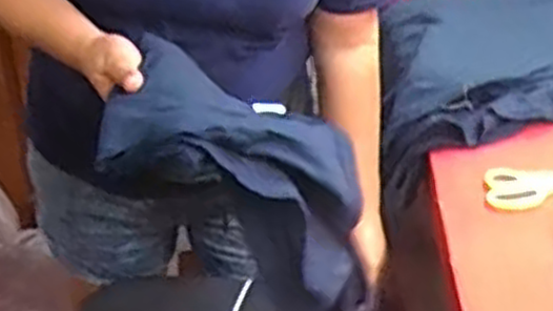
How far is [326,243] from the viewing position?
821 millimetres

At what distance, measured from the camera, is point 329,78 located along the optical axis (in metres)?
1.16

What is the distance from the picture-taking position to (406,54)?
140.2 centimetres

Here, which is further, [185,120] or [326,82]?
[326,82]

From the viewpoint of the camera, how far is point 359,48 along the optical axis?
3.777 feet

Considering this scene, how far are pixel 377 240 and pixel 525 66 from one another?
0.34 m

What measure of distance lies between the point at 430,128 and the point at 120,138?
1.706ft

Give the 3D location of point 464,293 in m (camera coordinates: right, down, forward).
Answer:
(0.190, 0.140, 0.840)

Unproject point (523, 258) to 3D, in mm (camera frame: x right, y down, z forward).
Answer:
(264, 111, 885)

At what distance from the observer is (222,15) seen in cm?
101.3

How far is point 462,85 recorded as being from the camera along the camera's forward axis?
1.16 metres

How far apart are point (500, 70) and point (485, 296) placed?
0.47m

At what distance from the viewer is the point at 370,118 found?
1.19 m

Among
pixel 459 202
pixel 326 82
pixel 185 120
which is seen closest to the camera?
pixel 185 120

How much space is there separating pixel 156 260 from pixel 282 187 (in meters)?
0.55

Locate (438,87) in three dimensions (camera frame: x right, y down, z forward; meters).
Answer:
(0.228, -0.095, 1.161)

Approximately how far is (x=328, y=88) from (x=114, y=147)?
45.6 cm

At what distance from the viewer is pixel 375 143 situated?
1.22 m

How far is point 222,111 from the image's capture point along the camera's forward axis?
2.642 feet

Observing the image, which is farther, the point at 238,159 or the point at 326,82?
the point at 326,82

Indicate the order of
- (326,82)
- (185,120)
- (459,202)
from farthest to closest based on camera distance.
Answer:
(326,82), (459,202), (185,120)

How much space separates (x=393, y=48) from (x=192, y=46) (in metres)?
0.55
